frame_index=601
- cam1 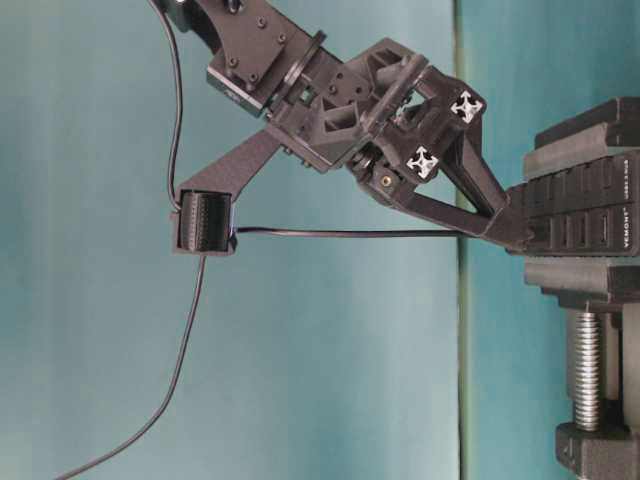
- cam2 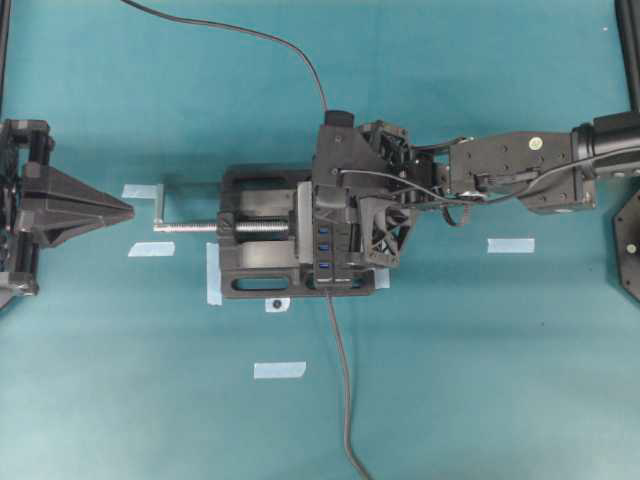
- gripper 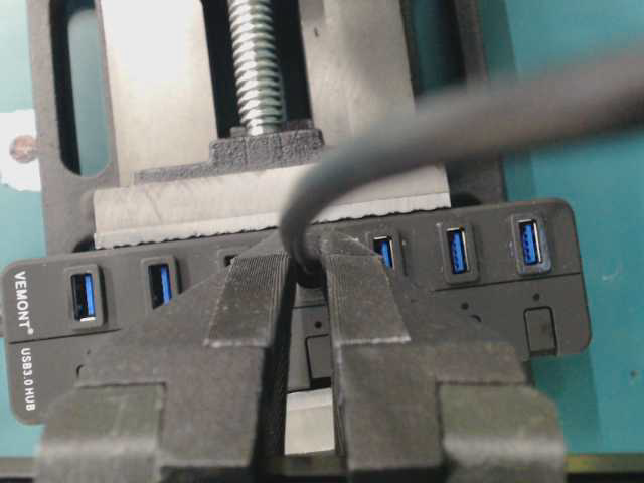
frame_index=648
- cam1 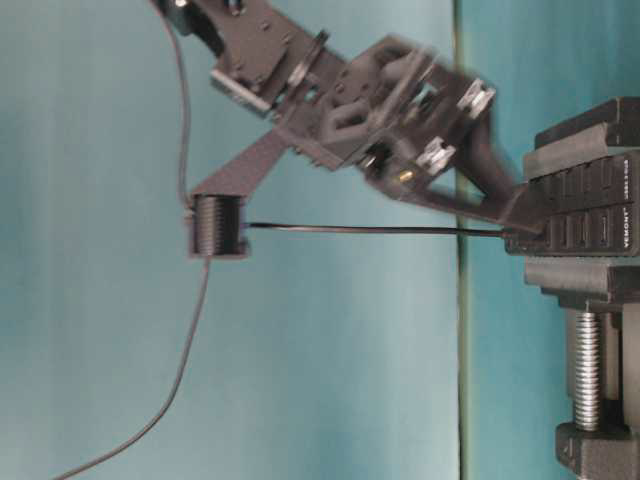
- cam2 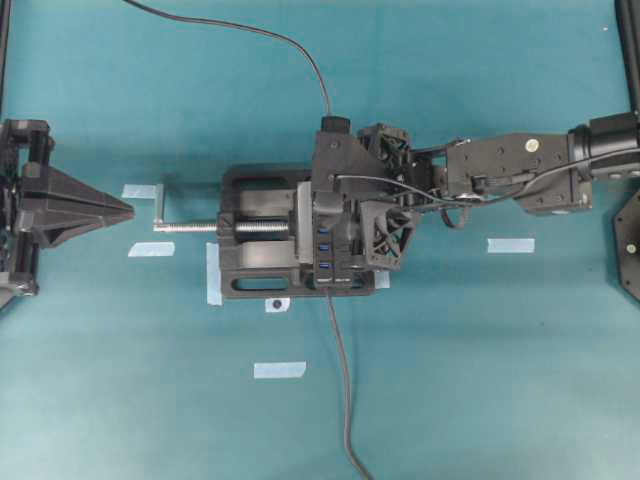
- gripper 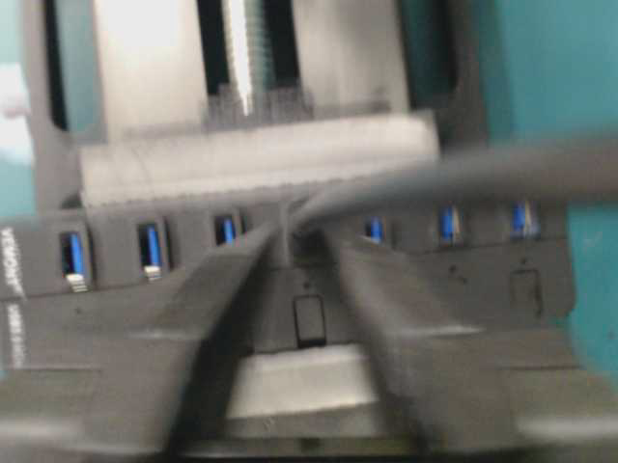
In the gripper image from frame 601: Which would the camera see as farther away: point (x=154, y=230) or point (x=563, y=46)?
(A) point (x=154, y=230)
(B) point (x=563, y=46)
B
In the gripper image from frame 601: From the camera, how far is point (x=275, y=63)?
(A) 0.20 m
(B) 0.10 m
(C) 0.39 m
A
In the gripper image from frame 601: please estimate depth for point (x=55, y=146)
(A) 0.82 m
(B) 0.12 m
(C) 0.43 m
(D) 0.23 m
D
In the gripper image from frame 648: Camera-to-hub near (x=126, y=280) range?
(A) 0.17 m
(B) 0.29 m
A
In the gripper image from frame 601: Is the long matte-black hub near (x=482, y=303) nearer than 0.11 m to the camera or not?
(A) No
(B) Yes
A
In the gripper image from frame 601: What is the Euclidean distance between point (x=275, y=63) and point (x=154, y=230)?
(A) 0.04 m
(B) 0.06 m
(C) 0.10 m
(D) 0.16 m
B
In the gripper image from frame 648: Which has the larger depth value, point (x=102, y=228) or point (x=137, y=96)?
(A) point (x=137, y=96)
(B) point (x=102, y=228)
A
